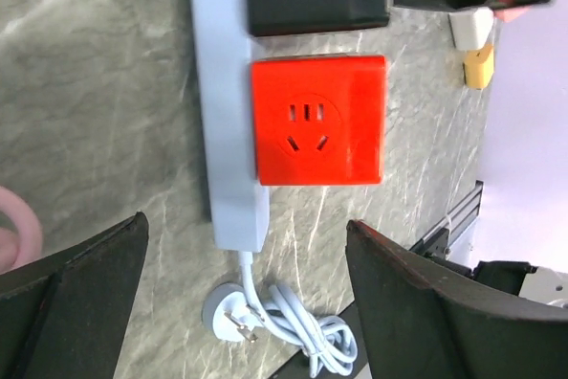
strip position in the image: (229, 142)
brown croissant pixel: No brown croissant visible
